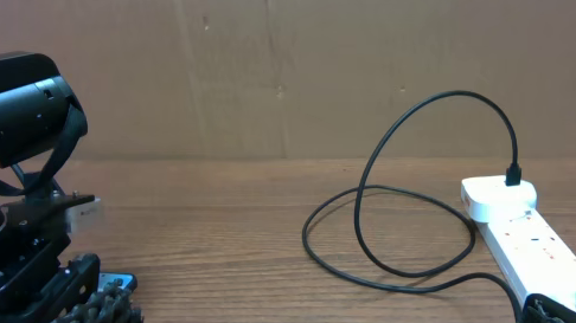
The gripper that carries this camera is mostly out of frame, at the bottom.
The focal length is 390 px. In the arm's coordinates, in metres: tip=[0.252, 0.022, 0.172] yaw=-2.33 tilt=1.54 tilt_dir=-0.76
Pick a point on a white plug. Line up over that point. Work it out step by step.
White plug: at (544, 271)
Spot straight below the gripper: below the image
Gap right in the image: about 0.169 m
Gap up in the image: about 0.187 m
Image right, in the arm's axes = (cos(yaw), sin(yaw)) = (cos(-2.33), sin(-2.33)) = (-0.688, -0.725)
Image up, in the arm's axes = (-sin(yaw), cos(yaw)) = (0.725, -0.688)
Move = gap right * image right + gap up * image up = 0.169 * (-0.688, -0.725) + 0.187 * (0.725, -0.688) = (0.019, -0.251) m
Target = tip + move = (0.252, 0.022) + (0.019, -0.251) = (0.271, -0.229) m
Length of the move = sqrt(0.019^2 + (-0.251)^2) = 0.252 m
Lined up already (within 0.02 m)? 0.252 >= 0.02, so no
